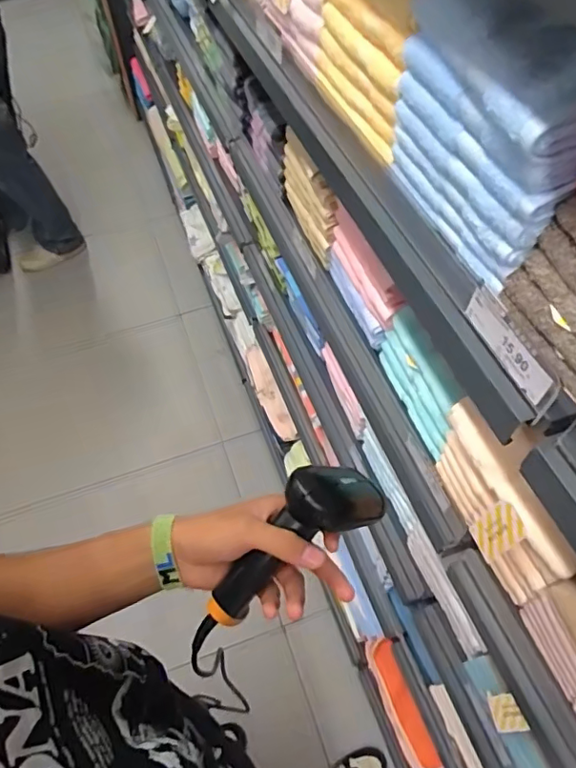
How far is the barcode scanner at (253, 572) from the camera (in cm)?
45.8
